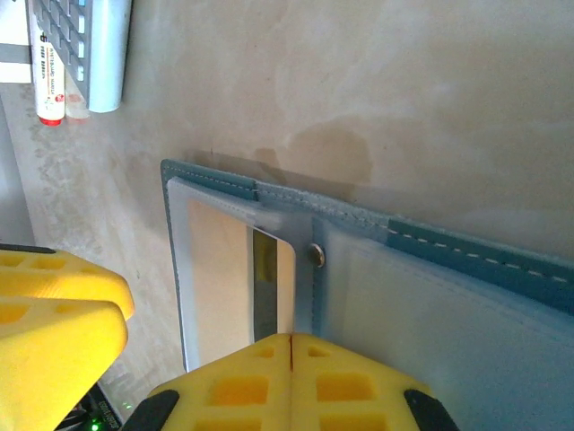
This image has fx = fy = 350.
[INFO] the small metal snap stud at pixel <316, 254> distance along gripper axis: 6 millimetres
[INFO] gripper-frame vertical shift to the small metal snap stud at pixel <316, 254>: Up: 27 millimetres
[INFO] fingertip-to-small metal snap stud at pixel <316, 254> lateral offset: Right: 7 millimetres
